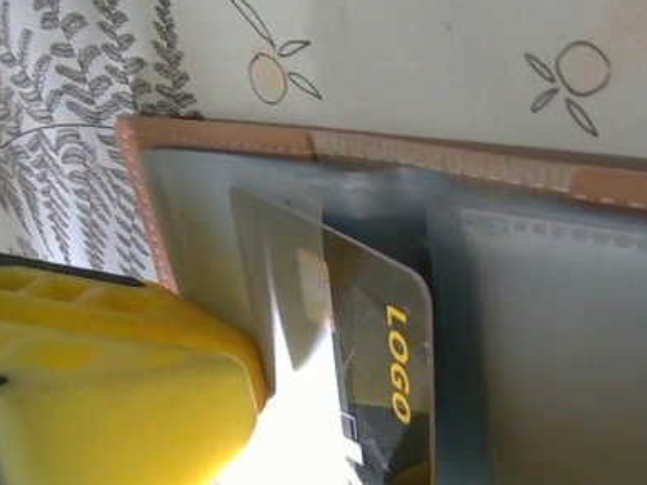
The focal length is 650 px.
lens-to-spot at pixel 85,202 distance (millimeters) ... 175
lens-to-dark credit card at 379,360 distance (millimeters) ... 93
lens-to-spot at pixel 152,192 distance (millimeters) ... 140
lens-to-spot at pixel 237,245 distance (millimeters) ... 121
lens-to-spot at pixel 294,67 distance (millimeters) ... 98
